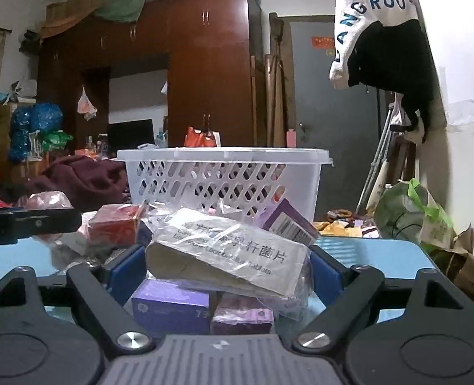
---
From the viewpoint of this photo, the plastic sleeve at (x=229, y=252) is 13 cm away.
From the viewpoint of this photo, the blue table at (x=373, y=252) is 38 cm away.
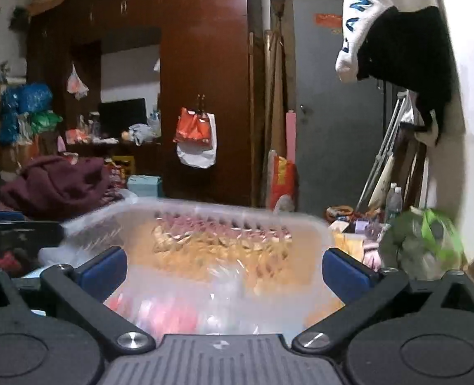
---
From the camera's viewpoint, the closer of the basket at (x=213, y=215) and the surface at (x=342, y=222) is the basket at (x=213, y=215).
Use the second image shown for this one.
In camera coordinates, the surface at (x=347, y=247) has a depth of 106 cm.
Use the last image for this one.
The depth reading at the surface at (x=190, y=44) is 231 cm.
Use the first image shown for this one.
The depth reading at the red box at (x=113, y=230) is 27 cm.
